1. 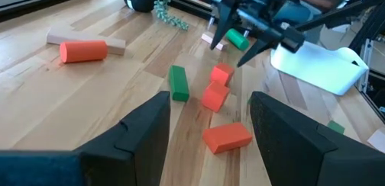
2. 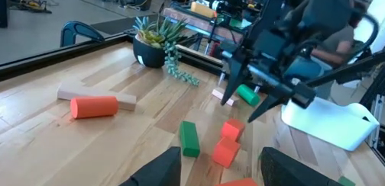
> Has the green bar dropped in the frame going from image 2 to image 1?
No.
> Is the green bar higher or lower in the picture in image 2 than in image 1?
Lower.
